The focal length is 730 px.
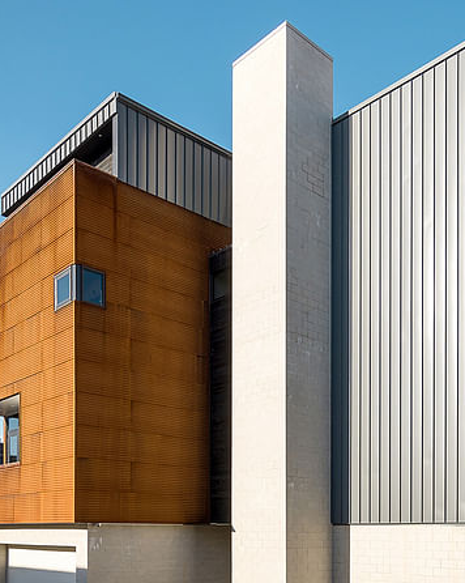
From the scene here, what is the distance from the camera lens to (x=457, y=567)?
1595cm

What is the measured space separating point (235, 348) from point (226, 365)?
2.22m

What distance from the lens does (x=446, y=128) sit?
18555mm

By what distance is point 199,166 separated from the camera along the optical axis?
24.9 m

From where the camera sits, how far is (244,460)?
1945 cm

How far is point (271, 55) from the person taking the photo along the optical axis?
68.8 ft

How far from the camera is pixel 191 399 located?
72.8 feet

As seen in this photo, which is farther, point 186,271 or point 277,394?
point 186,271

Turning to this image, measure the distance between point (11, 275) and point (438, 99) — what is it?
14089 mm

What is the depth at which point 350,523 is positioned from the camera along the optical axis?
18693mm

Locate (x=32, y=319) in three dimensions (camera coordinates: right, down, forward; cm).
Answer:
(-603, 86, 2207)

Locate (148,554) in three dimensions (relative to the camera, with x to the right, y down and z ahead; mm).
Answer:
(-2378, 7426, 20147)

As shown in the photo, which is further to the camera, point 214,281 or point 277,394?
point 214,281

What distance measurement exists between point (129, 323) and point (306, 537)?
773 centimetres

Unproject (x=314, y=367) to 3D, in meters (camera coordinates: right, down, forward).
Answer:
(2.23, 2.09, 19.68)

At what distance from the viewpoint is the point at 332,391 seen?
20039 mm

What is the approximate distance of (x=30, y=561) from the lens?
913 inches

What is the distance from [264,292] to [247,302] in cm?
70

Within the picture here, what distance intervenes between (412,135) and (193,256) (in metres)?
7.82

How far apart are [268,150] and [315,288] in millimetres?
4040
